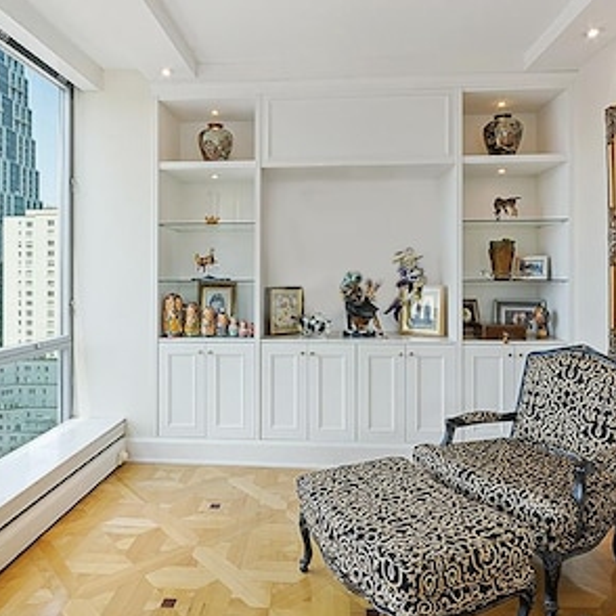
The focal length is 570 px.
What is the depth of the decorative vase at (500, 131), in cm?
402.7
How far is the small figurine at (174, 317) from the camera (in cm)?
421.9
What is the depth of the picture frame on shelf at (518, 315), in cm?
418.4
